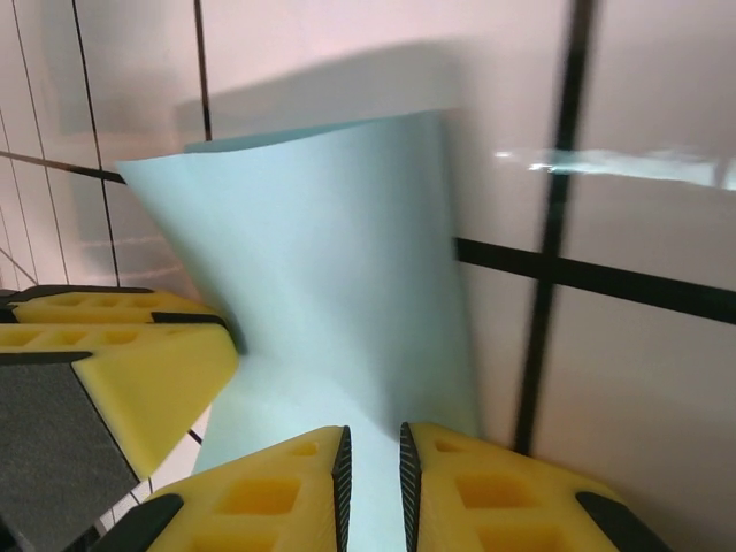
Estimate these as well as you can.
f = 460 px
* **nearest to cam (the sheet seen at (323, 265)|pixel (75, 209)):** sheet seen at (323, 265)
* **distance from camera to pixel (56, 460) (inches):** 4.2
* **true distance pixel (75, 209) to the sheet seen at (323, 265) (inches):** 8.2
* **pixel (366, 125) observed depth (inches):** 3.0
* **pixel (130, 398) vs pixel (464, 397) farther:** pixel (130, 398)
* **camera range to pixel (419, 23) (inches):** 2.9
